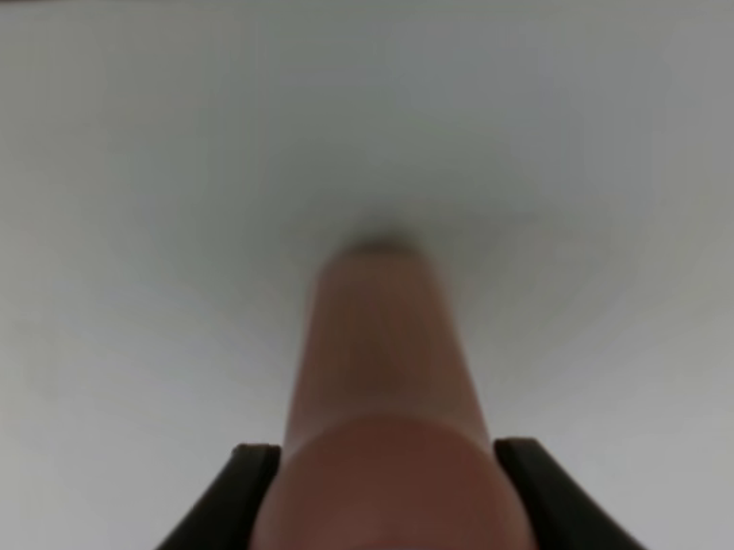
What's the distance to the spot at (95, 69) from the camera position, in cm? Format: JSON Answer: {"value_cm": 14.5}
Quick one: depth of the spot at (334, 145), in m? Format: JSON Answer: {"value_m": 0.149}
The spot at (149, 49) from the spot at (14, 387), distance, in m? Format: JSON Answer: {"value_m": 0.069}
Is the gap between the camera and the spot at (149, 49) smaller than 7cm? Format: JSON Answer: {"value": false}
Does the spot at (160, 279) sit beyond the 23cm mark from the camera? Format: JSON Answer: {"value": false}
